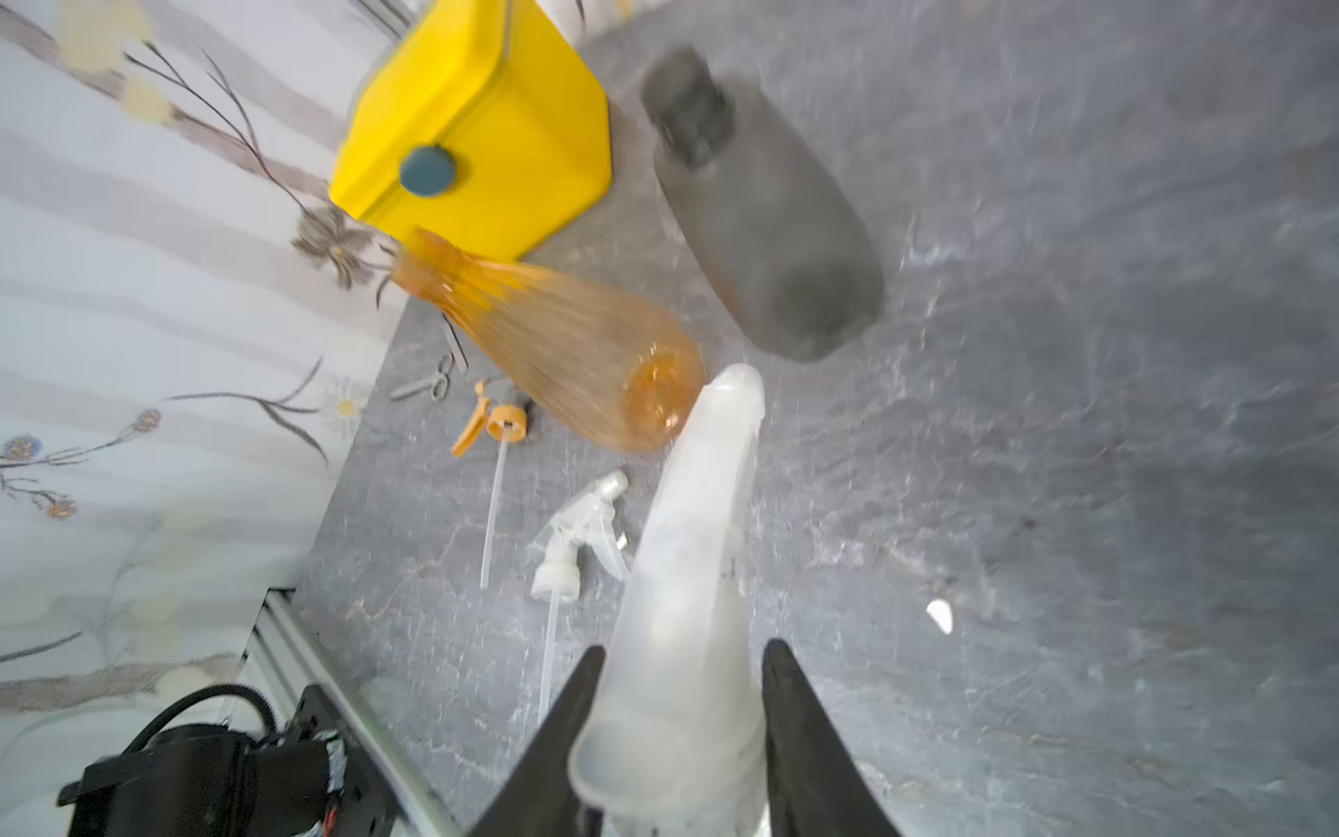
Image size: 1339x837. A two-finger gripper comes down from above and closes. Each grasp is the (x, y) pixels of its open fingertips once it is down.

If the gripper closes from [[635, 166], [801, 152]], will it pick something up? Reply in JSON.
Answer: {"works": true}

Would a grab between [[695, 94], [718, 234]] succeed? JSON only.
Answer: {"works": true}

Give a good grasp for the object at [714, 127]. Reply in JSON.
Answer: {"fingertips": [[639, 197], [799, 87]]}

